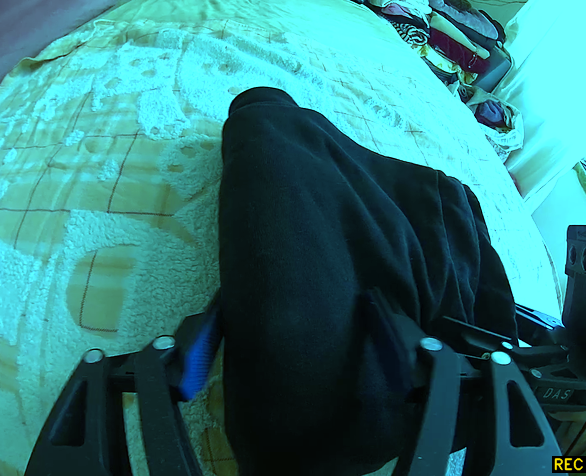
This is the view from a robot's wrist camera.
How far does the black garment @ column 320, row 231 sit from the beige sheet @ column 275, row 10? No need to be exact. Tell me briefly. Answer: That's roughly 26 inches.
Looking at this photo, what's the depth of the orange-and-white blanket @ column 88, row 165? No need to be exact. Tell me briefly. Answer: Roughly 6 inches.
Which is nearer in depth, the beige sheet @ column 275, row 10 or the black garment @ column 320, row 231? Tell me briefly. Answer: It's the black garment.
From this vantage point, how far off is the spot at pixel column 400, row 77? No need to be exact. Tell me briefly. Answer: 17 inches or so.
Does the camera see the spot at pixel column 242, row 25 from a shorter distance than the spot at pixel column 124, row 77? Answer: nope
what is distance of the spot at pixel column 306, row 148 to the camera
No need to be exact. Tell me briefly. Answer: About 6 inches.
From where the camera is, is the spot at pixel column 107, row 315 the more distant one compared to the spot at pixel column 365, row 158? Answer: nope
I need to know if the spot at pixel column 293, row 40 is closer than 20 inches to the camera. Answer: yep
